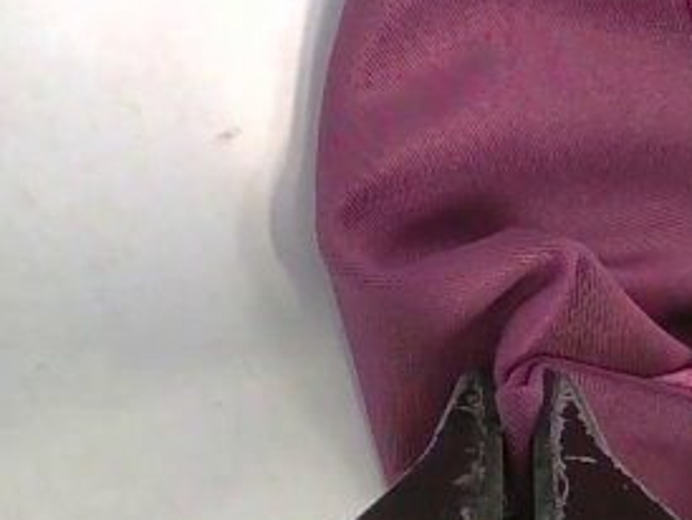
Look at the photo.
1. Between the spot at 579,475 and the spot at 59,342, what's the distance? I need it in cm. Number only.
7.4
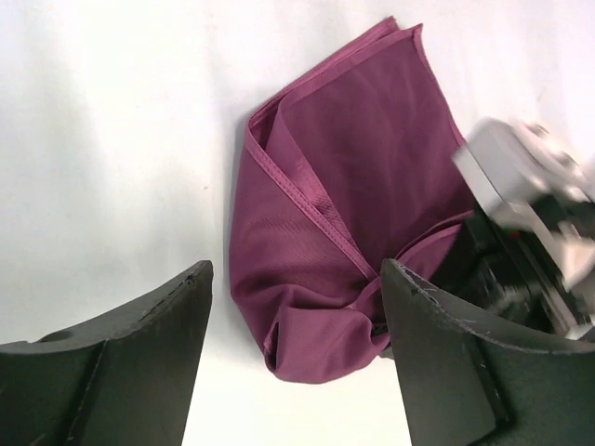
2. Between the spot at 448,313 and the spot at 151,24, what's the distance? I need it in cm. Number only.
21.9
